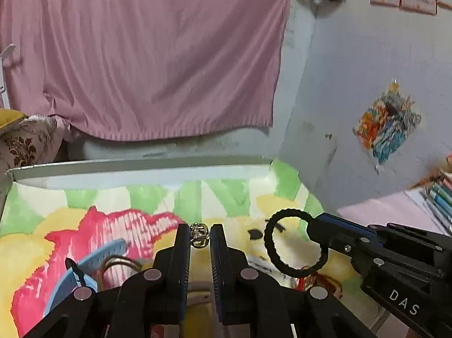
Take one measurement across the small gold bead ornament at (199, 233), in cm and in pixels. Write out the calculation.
Actual span ~ 1.6 cm
Edges: (199, 222), (200, 248)
Apparent span = sqrt((200 - 199)**2 + (248 - 222)**2) = 26 px
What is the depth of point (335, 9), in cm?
87.4
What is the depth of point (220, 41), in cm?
101.8
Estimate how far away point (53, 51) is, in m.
0.828
